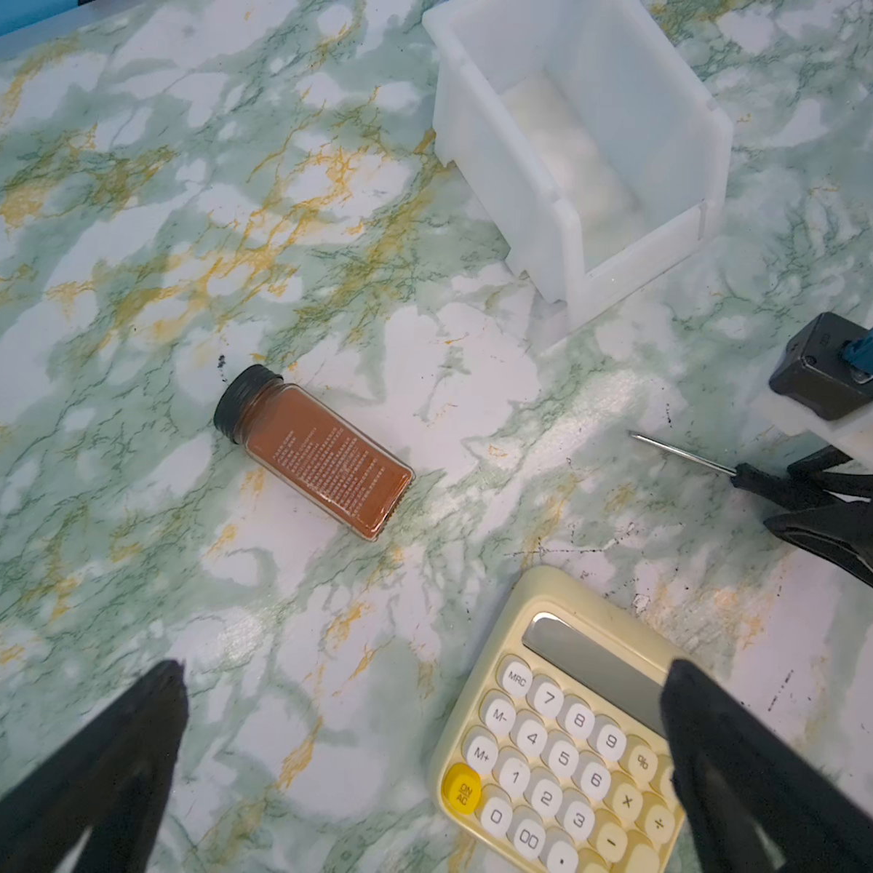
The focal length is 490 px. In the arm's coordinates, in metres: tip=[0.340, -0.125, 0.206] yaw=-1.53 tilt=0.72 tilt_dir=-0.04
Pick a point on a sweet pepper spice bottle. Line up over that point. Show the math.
Sweet pepper spice bottle: at (271, 416)
Where the gripper would land: (386, 591)
Gap right in the image ≈ -0.062 m
Gap up in the image ≈ 0.086 m
Image right, in the arm's axes = (cos(yaw), sin(yaw)) = (cos(-1.53), sin(-1.53)) = (0.041, -0.999)
Image up, in the arm's axes = (-sin(yaw), cos(yaw)) = (0.999, 0.041)
Move = gap right × image right + gap up × image up = -0.062 × (0.041, -0.999) + 0.086 × (0.999, 0.041) = (0.083, 0.065) m
Target = tip + move = (0.340, -0.125) + (0.083, 0.065) = (0.423, -0.060) m
Length of the move = √(0.083² + 0.065²) = 0.105 m
Lined up to begin with (within 0.02 m)? 0.105 ≥ 0.02, so no
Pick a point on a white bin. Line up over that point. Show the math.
White bin: at (582, 129)
Where the gripper would land: (386, 591)
Gap right in the image ≈ 0.137 m
Gap up in the image ≈ 0.297 m
Image right, in the arm's axes = (cos(yaw), sin(yaw)) = (cos(-1.53), sin(-1.53)) = (0.041, -0.999)
Image up, in the arm's axes = (-sin(yaw), cos(yaw)) = (0.999, 0.041)
Move = gap right × image right + gap up × image up = 0.137 × (0.041, -0.999) + 0.297 × (0.999, 0.041) = (0.302, -0.125) m
Target = tip + move = (0.340, -0.125) + (0.302, -0.125) = (0.642, -0.250) m
Length of the move = √(0.302² + (-0.125)²) = 0.327 m
Lined up to begin with (within 0.02 m)? 0.327 ≥ 0.02, so no
